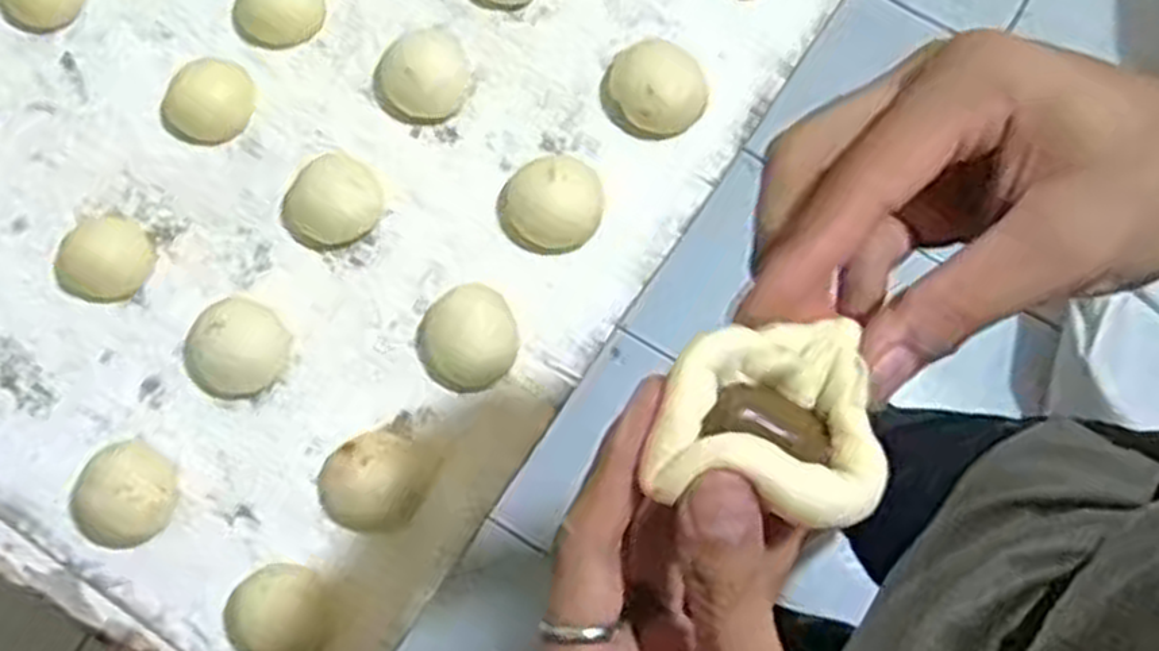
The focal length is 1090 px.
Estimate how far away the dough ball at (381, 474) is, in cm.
59.3
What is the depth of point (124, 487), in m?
0.575
